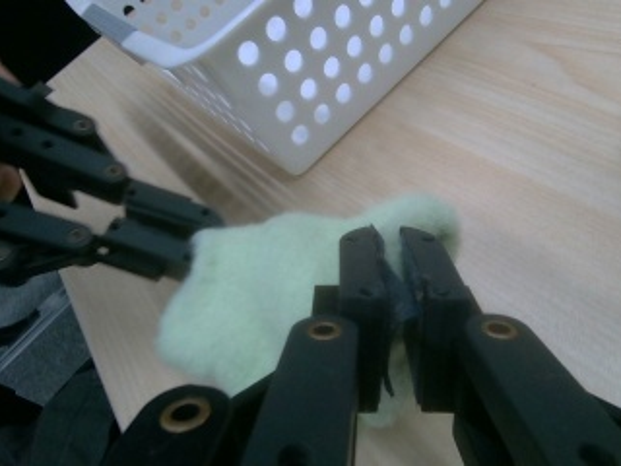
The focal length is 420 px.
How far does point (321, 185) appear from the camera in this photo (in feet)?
0.689

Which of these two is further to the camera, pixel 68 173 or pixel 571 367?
pixel 68 173

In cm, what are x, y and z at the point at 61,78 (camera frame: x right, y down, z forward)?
(-26.0, -16.2, 46.3)

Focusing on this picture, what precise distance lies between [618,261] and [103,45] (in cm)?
50.6

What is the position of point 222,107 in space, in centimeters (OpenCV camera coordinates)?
(-4.3, -6.2, 21.2)

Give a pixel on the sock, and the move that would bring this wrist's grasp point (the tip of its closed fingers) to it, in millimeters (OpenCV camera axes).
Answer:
[266, 282], offset (-32, 9, 23)

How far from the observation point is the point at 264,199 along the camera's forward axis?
22.4 centimetres

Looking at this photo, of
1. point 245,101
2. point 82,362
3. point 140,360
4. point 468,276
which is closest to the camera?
point 468,276

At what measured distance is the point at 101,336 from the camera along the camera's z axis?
0.734 ft

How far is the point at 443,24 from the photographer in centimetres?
21.6

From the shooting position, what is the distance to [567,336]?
12.6 centimetres

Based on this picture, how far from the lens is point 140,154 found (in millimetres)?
305

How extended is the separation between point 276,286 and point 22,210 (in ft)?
0.303

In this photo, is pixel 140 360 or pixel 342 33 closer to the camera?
pixel 342 33

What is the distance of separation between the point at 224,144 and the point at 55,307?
4.565 feet

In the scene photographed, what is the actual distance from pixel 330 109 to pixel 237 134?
0.239 feet

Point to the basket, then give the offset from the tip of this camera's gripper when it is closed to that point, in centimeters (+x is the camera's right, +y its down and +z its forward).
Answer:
(325, 78), offset (-1.2, -7.6, 8.0)

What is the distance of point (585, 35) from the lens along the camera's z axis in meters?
0.185

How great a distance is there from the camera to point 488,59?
0.205 meters
